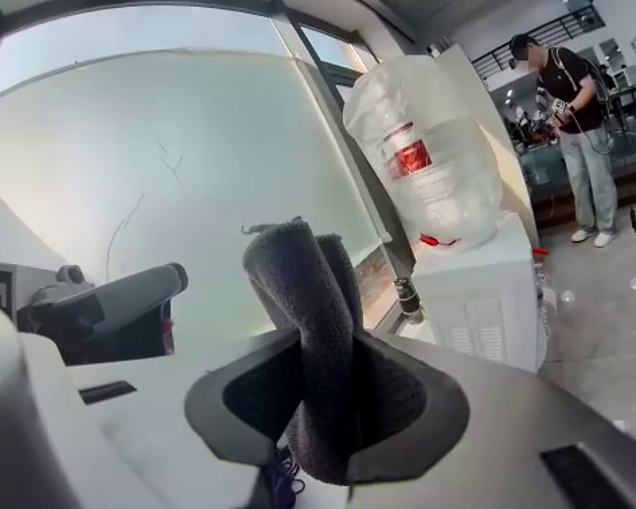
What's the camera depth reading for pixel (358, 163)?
38.9 inches
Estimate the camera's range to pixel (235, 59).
27.5 inches
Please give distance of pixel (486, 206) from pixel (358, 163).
30.0 inches
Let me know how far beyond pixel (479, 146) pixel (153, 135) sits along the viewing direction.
7.8 inches
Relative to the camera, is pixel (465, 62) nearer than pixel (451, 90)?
Nope
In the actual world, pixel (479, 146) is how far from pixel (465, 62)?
60.2 inches
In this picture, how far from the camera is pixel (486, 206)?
13.6 inches
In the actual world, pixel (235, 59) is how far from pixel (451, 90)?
39.3 inches
